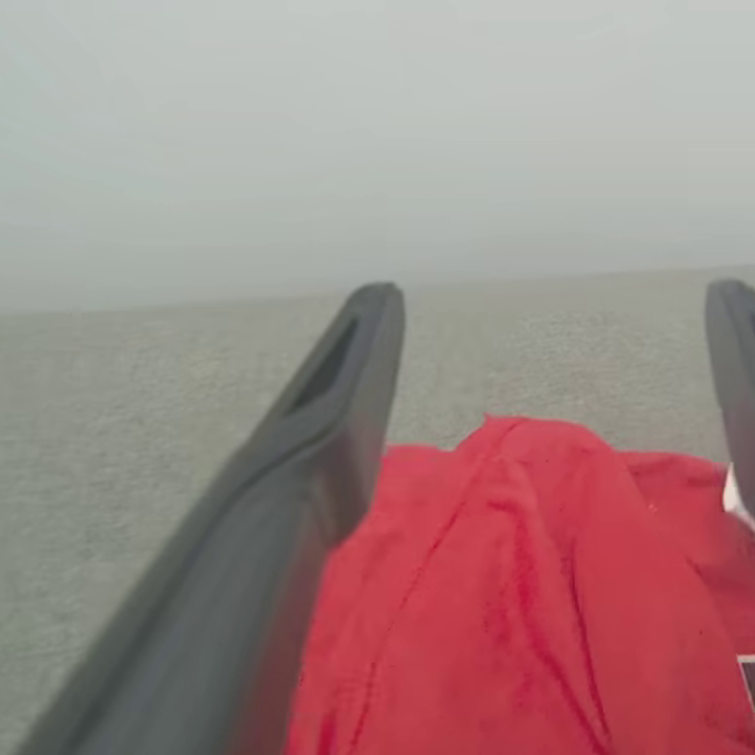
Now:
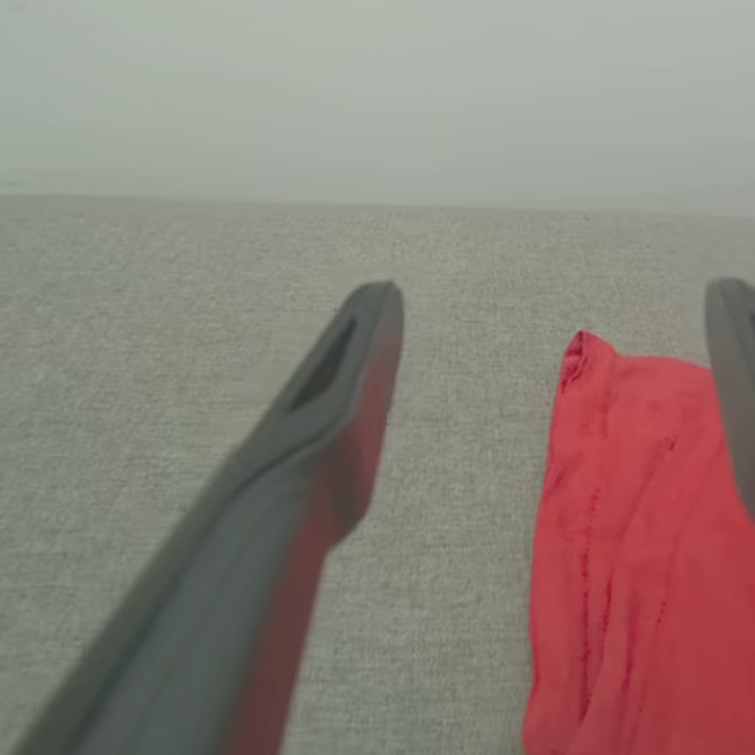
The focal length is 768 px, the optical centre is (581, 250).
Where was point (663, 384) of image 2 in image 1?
[395, 478]
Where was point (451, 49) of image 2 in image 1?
[222, 130]
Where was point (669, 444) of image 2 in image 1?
[394, 541]
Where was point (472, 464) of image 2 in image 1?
hidden
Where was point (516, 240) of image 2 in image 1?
[273, 333]
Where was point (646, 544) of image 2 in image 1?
[354, 655]
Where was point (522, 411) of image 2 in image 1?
hidden
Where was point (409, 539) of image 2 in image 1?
hidden
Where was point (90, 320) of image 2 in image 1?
out of view
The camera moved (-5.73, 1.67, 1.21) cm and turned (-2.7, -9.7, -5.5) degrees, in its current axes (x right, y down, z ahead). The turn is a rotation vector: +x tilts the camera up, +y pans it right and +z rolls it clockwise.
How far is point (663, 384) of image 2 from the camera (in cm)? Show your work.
Same point in image 1: (395, 478)
Lens distortion: small
Corrected for the turn = (395, 478) rotated by (2.7, 9.7, 5.5) degrees = (511, 421)
Parallax in x = 511 - 663 = -152 px
Pixels from centre = 511 - 581 = -70 px
Depth = (focal length * move right - pixels from centre * move ahead) / parallax = (768 * (-5.73) - (-70) * 1.21) / (-152) = (-4400.64 - (-84.7)) / (-152) = -4315.94 / (-152) = 28.4 cm
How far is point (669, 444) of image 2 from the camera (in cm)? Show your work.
Same point in image 1: (394, 541)
Lens distortion: small
Corrected for the turn = (394, 541) rotated by (2.7, 9.7, 5.5) degrees = (505, 480)
Parallax in x = 505 - 669 = -164 px
Pixels from centre = 505 - 581 = -76 px
Depth = (focal length * move right - pixels from centre * move ahead) / parallax = (768 * (-5.73) - (-76) * 1.21) / (-164) = (-4400.64 - (-91.96)) / (-164) = -4308.68 / (-164) = 26.3 cm
